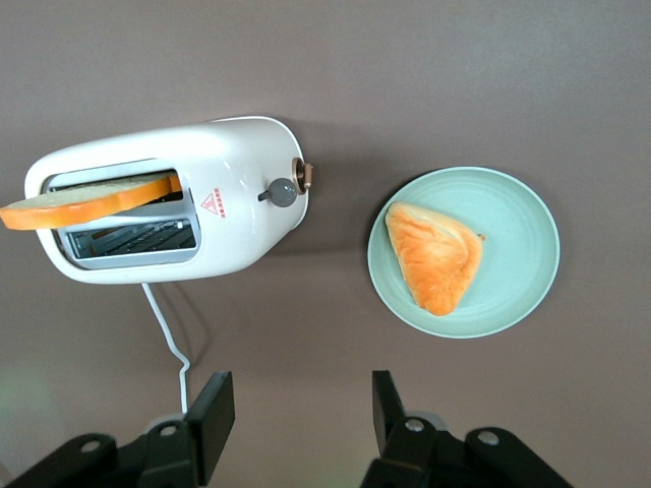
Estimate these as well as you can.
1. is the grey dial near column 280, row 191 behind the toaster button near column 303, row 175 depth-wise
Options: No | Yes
No
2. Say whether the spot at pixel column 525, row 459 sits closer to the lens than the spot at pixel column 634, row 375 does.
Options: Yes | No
Yes
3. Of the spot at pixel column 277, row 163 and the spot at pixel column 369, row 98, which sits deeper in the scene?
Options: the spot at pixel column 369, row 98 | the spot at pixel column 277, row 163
the spot at pixel column 369, row 98
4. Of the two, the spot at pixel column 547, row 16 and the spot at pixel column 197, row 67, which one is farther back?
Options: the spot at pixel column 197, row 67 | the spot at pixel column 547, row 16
the spot at pixel column 197, row 67
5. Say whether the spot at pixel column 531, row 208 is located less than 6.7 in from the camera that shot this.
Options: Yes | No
No
